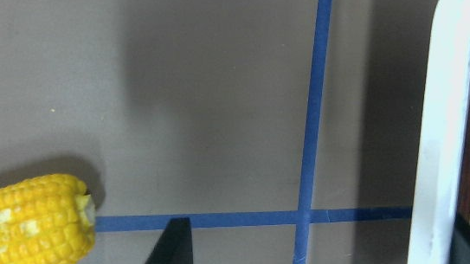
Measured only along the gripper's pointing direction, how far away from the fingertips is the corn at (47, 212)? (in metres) I'd say 0.033 m.
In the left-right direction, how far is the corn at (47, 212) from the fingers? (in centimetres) I'd say 12.6 cm to the left.
